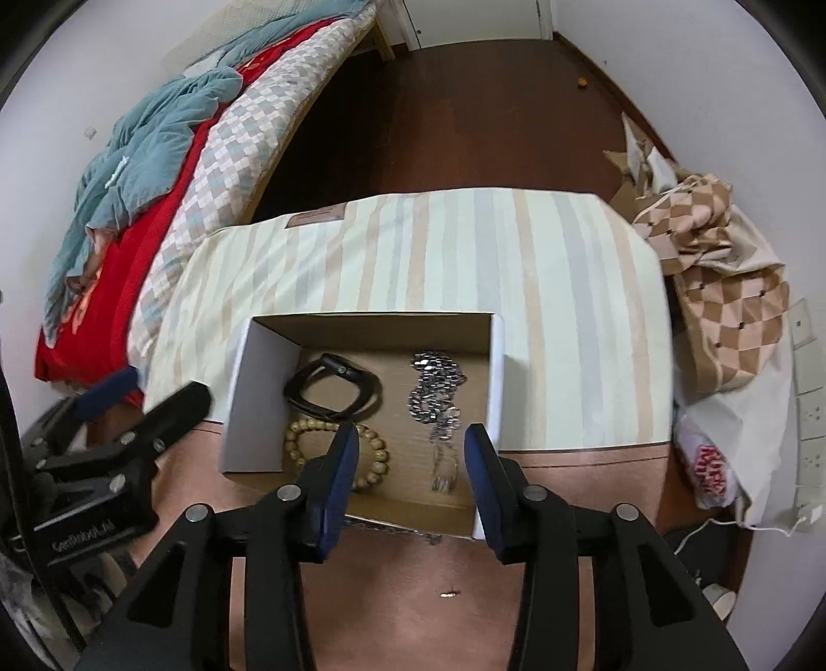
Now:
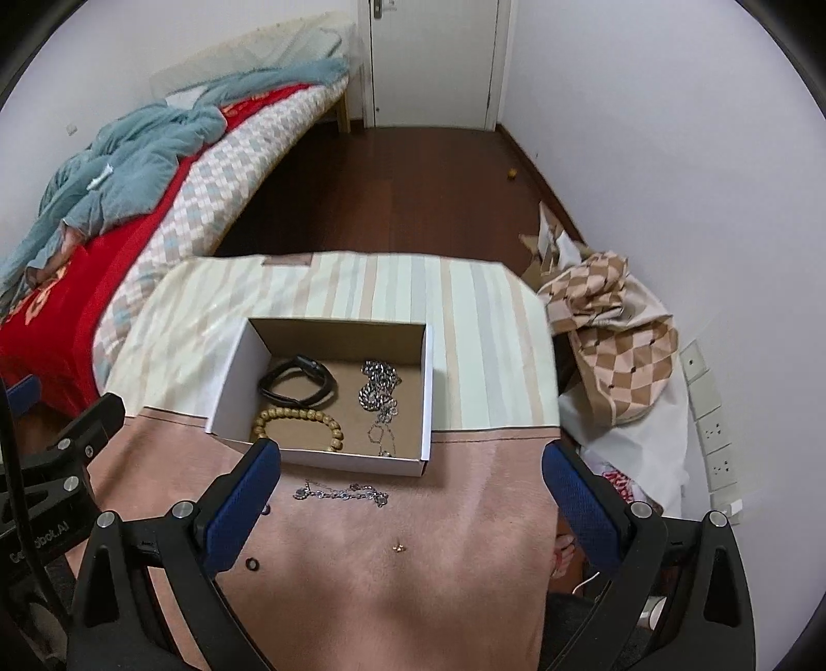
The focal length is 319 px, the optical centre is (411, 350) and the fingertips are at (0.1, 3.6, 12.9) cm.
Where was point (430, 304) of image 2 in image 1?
[503, 259]
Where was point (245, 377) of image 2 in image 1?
[264, 385]
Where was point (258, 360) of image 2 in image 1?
[281, 358]
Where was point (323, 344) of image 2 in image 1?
[363, 334]
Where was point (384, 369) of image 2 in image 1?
[442, 364]
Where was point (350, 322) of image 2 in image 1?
[393, 314]
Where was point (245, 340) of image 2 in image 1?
[254, 345]
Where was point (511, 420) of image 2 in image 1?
[611, 435]
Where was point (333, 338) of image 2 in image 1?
[375, 328]
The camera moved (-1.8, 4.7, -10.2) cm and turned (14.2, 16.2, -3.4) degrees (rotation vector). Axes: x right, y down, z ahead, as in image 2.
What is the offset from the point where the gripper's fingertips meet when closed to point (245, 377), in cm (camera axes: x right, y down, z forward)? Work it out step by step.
Match in image 1: (264, 385)
Lens distortion: large, but it has little effect on this depth
Without the rotation = (264, 385) rotated by (-14.2, -16.2, 3.4) degrees = (113, 472)
Parallax in x = 113 - 245 = -132 px
Pixels from centre = 113 - 411 = -298 px
Depth = (focal length * move right - pixels from centre * move ahead) / parallax = (319 * (-1.8) - (-298) * (-10.2)) / (-132) = (-574.2 - 3039.6) / (-132) = -3613.8 / (-132) = 27.4 cm
Right of the camera: about -15.8 cm
Down from the camera: about 2.6 cm
Offset = (right, down, depth) - fingertips = (-15.8, 2.6, 27.4) - (0.1, 3.6, 12.9) = (-15.9, -1.0, 14.5) cm
Between the fingers? no
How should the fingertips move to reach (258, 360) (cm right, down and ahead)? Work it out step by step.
Match in image 1: (281, 358)
Lens distortion: small
Without the rotation = (281, 358) rotated by (-14.2, -16.2, 3.4) degrees = (147, 436)
Parallax in x = 147 - 258 = -111 px
Pixels from centre = 147 - 411 = -264 px
Depth = (focal length * move right - pixels from centre * move ahead) / parallax = (319 * (-1.8) - (-264) * (-10.2)) / (-111) = (-574.2 - 2692.8) / (-111) = -3267 / (-111) = 29.4 cm
Right of the camera: about -15.3 cm
Down from the camera: about 1.0 cm
Offset = (right, down, depth) - fingertips = (-15.3, 1.0, 29.4) - (0.1, 3.6, 12.9) = (-15.4, -2.6, 16.5) cm
Between the fingers? no
